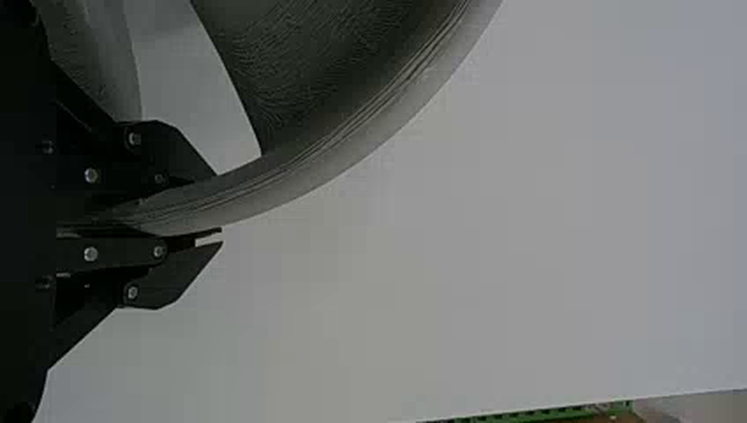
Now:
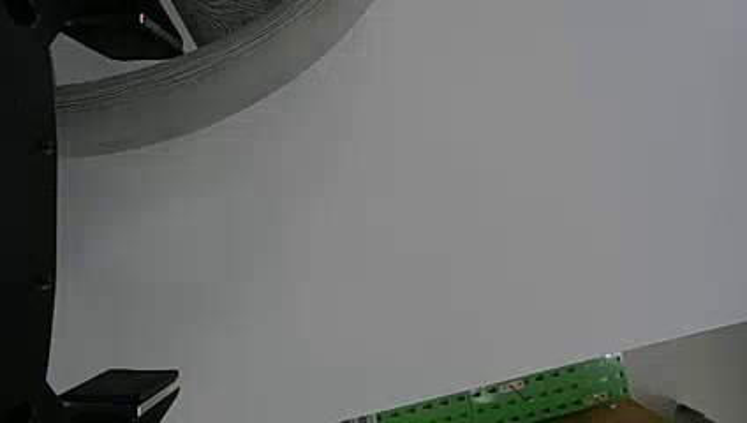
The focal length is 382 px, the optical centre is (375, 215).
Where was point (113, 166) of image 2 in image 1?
hidden
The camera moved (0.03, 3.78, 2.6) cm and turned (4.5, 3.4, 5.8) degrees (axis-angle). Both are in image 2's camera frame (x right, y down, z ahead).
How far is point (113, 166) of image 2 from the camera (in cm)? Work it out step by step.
In image 1: hidden, so can't triangulate
Depth ≈ 19.9 cm
